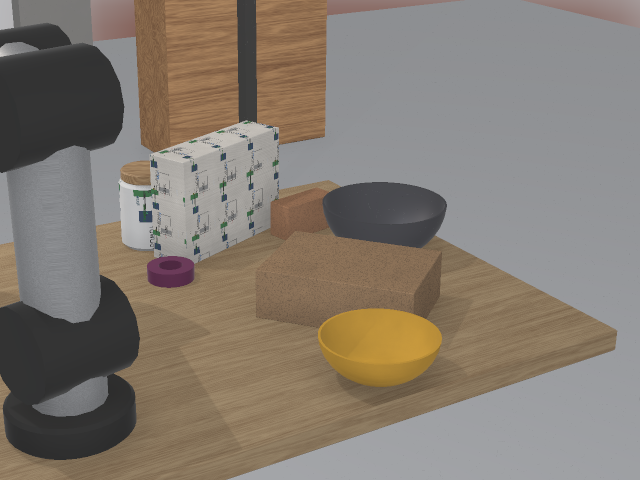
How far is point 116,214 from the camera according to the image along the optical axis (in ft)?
12.324

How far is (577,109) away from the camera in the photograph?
16.476 ft

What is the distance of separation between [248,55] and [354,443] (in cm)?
149.1

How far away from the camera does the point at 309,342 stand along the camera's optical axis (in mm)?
1373

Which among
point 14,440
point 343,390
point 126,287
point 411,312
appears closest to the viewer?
point 14,440

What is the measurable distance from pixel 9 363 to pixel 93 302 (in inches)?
4.13

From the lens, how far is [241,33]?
352.7 centimetres

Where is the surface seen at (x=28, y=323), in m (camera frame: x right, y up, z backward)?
(-0.276, -0.079, -1.085)

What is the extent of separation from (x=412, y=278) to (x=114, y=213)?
2.504 m

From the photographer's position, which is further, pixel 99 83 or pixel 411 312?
pixel 411 312

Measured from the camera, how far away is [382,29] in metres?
6.567

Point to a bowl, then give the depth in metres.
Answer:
(379, 345), 1.343 metres

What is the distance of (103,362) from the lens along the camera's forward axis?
113.3 cm

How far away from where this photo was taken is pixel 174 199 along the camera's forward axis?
61.06 inches

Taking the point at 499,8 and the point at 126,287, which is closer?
the point at 126,287

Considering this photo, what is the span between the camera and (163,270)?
1.520 metres

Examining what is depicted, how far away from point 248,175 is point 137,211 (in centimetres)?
16.7

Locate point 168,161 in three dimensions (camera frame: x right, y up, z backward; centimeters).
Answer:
(-20.3, 10.5, -153.6)
